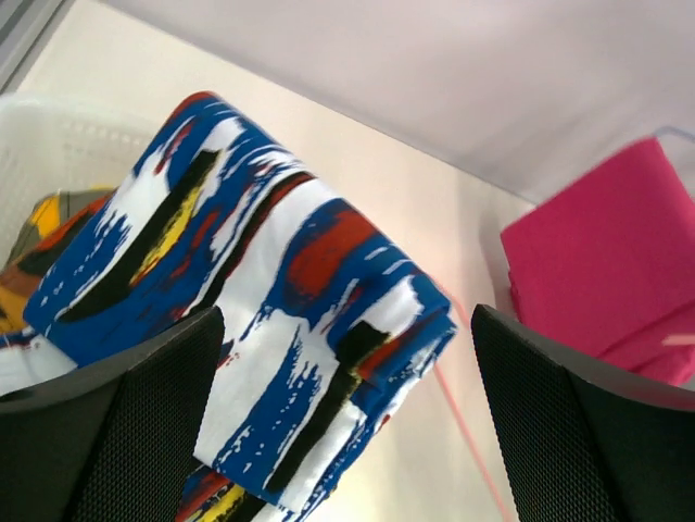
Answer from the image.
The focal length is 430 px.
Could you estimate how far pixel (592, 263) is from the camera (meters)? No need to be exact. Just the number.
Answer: 0.53
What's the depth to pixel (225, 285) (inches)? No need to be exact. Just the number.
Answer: 11
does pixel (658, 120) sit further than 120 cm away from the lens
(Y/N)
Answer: N
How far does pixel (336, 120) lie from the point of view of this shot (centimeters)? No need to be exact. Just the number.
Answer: 69
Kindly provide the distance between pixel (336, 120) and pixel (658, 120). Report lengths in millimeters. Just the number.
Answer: 516
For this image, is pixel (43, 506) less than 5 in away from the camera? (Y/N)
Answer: Y
